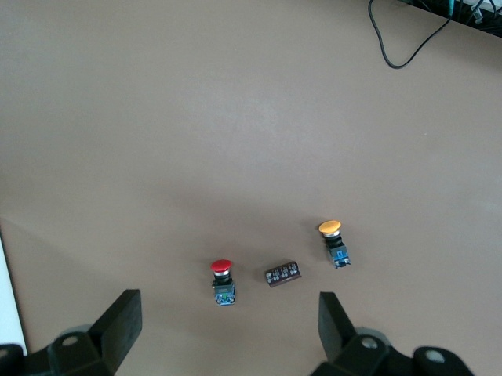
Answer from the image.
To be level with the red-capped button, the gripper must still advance 14.6 inches.
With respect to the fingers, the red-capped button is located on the left.
